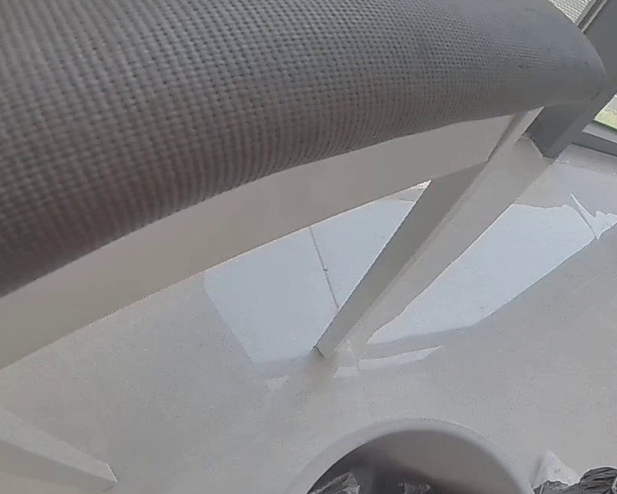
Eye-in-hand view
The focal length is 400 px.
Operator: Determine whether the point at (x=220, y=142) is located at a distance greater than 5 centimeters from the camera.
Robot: yes
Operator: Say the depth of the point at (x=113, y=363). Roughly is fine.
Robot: 44 centimeters
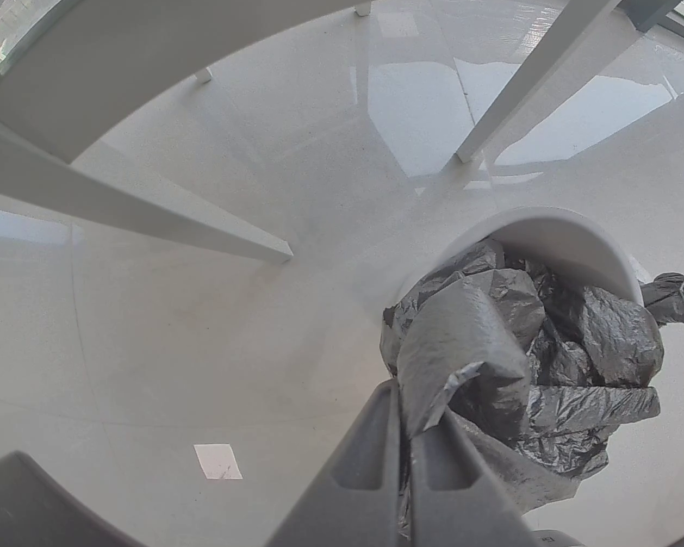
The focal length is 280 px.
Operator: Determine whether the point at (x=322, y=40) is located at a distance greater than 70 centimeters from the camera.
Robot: no
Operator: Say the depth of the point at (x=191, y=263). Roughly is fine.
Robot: 43 centimeters
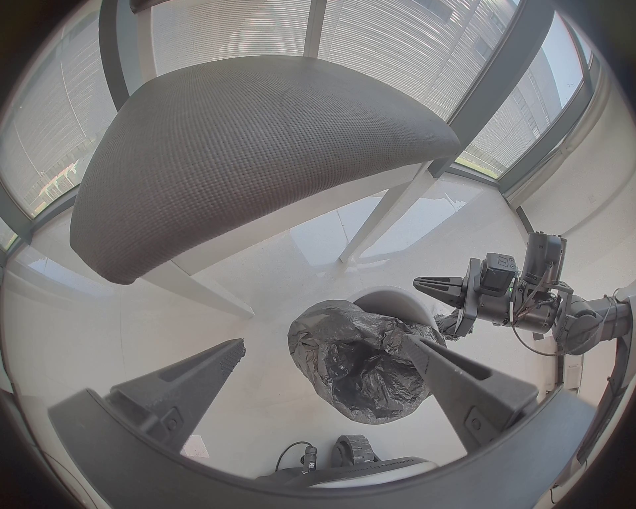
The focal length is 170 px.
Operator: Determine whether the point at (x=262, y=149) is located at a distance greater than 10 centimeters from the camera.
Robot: no
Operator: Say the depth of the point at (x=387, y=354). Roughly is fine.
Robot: 28 centimeters
